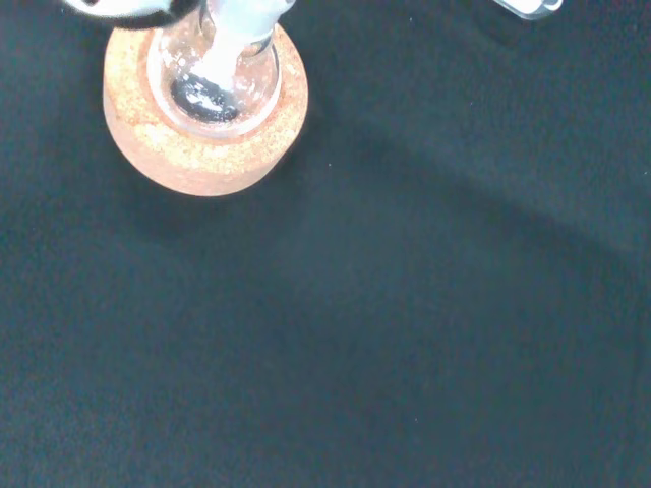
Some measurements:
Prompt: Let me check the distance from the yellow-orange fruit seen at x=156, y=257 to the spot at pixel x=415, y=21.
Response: I don't see the yellow-orange fruit anywhere in the frame.

